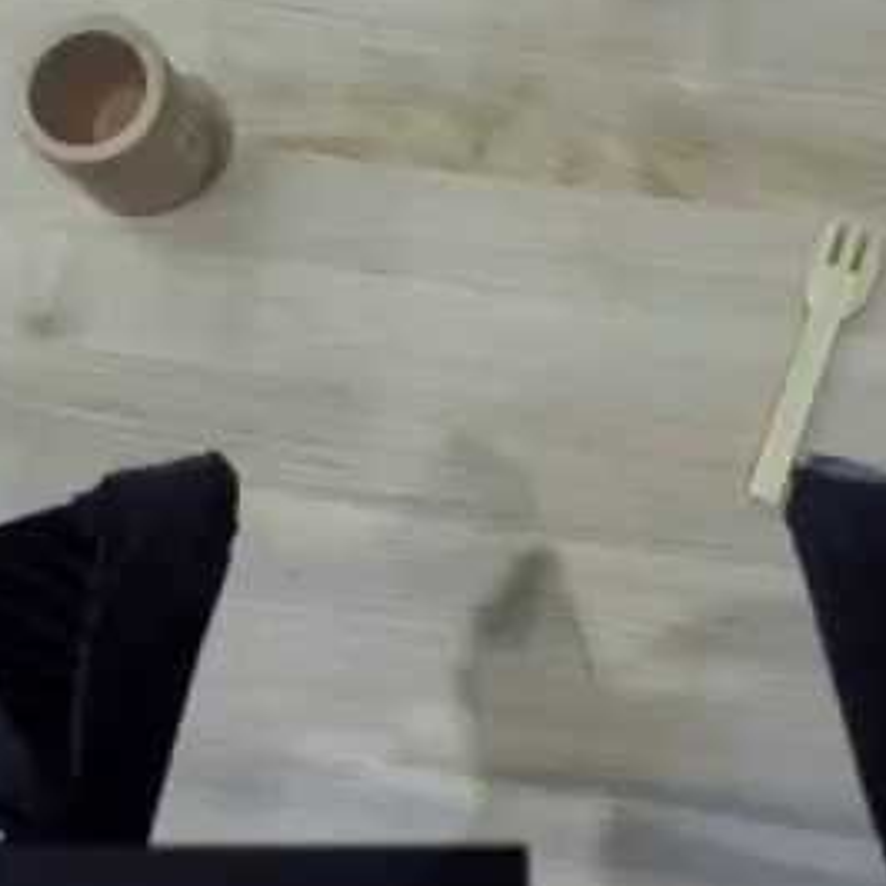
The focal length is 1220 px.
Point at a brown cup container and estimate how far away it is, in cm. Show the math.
Pixel: (118, 118)
Edges: (70, 177), (169, 61)
Apparent span = √((169 − 70)² + (177 − 61)²) = 153 px
Actual span ≈ 5.6 cm
Depth = focal length × actual span / apparent span = 1220 × 5.6 / 153 = 44.7 cm
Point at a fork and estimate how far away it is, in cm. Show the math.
Pixel: (844, 268)
Edges: (765, 502), (857, 227)
Apparent span = √((857 − 765)² + (502 − 227)²) = 290 px
Actual span ≈ 11.2 cm
Depth = focal length × actual span / apparent span = 1220 × 11.2 / 290 = 47.1 cm
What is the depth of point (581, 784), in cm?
43.6
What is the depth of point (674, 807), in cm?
43.2
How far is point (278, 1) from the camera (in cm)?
50.4
